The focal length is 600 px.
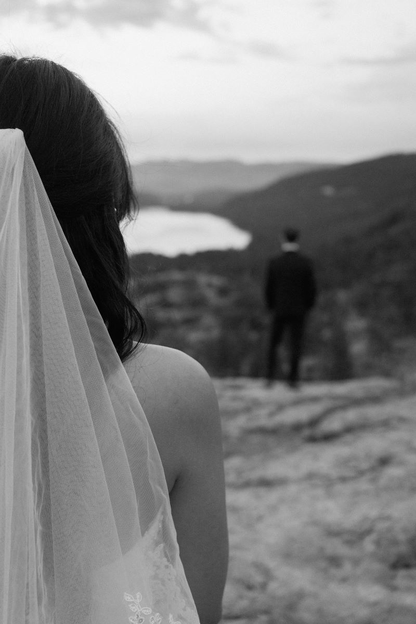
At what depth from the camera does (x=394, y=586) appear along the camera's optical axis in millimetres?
2404

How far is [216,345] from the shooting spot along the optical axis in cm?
1548

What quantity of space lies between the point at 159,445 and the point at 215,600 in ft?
1.09

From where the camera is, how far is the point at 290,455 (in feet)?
14.1

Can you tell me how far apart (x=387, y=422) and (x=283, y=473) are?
1.22 meters

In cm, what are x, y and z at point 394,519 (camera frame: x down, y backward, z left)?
(100, -290, -90)

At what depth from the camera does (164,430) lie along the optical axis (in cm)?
96

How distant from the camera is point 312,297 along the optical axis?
6777mm

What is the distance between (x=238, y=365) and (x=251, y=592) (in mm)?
11961

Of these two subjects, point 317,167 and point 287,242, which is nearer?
point 287,242

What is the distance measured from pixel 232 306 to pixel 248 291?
2178mm

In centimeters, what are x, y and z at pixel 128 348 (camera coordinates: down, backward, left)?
(6, -101, 13)

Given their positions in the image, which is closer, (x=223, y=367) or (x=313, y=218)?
(x=223, y=367)

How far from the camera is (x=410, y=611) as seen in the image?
87.4 inches

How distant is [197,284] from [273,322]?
1878cm

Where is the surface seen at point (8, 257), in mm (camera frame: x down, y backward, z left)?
(-79, -878, 290)

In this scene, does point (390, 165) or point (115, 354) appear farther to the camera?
point (390, 165)

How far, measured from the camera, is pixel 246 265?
3083 centimetres

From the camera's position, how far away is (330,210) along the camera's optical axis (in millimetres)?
43812

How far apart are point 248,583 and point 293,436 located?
92.4 inches

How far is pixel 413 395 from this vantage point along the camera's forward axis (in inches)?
228

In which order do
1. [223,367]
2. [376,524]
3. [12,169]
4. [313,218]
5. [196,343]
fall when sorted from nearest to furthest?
[12,169] → [376,524] → [223,367] → [196,343] → [313,218]

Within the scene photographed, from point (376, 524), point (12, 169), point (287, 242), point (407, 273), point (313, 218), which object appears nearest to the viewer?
point (12, 169)
